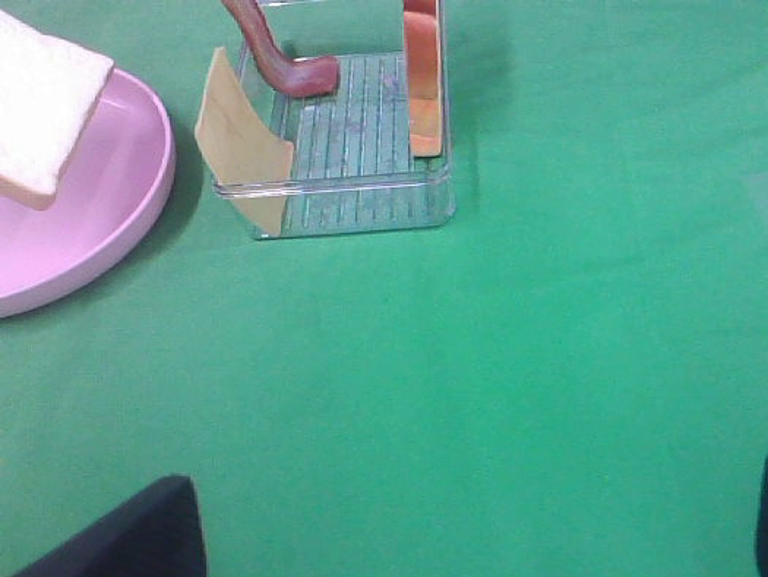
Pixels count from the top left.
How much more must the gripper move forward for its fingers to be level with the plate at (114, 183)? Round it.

Approximately 37 centimeters.

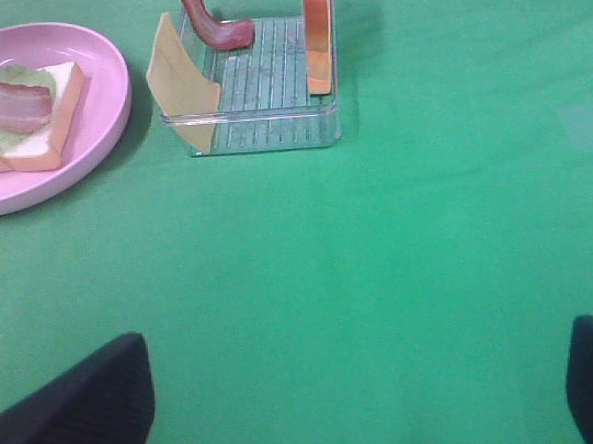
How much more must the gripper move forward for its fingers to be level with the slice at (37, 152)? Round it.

Approximately 31 centimeters.

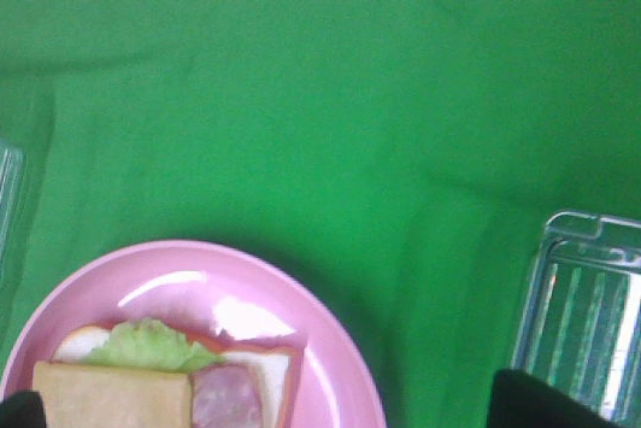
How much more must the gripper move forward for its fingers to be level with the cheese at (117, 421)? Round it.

Approximately 16 centimeters.

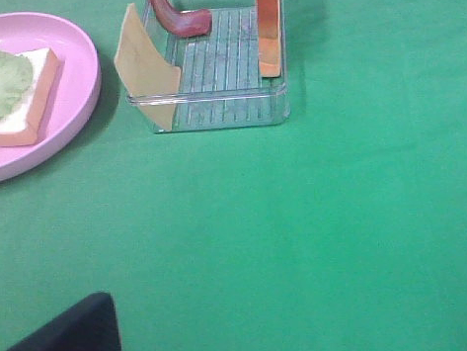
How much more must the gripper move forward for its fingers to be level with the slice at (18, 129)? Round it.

Approximately 31 centimeters.

